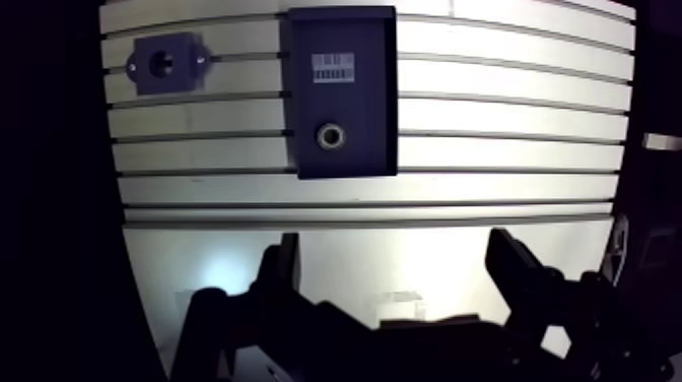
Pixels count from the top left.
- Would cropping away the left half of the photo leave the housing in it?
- No
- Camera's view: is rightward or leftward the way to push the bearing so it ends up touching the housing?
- Leftward
